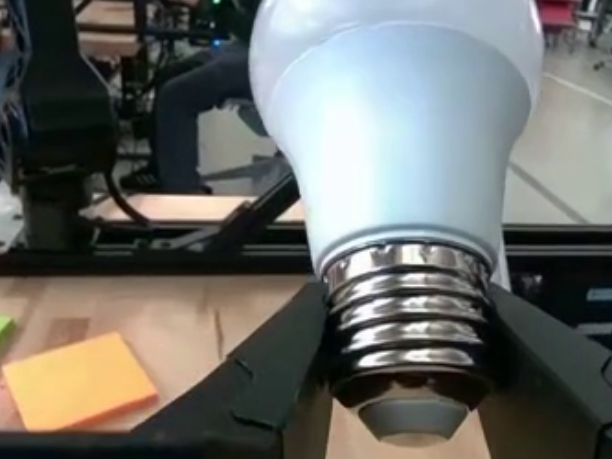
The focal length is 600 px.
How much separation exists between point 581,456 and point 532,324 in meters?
0.024

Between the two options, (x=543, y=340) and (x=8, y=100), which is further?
(x=8, y=100)

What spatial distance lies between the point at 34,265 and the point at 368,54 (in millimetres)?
477

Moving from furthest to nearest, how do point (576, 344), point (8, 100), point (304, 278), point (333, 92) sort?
point (304, 278), point (8, 100), point (333, 92), point (576, 344)

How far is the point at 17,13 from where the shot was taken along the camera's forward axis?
1.493 ft

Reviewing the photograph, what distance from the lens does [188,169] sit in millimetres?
2308

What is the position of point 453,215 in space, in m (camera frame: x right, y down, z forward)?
(0.023, -0.002, 0.091)

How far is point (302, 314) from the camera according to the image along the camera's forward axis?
0.089 metres

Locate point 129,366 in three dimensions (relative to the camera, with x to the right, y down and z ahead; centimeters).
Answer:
(-11.6, 9.1, 41.0)

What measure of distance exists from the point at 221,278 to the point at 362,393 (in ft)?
1.472

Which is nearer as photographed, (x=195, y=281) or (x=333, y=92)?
(x=333, y=92)

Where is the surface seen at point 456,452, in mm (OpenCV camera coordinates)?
(92, 136, 360)

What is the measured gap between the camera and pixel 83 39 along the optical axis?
1664mm

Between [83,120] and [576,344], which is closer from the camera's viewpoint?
[576,344]

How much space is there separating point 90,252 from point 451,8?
469mm

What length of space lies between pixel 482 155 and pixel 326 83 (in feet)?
0.094

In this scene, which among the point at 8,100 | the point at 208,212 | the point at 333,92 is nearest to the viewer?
the point at 333,92

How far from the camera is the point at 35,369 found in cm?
40.3

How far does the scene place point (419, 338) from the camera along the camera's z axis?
82 mm

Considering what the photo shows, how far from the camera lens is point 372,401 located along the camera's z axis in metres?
0.086

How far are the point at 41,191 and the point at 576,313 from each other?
507mm

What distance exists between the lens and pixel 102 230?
54.1cm

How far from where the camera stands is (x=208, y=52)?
2257 mm
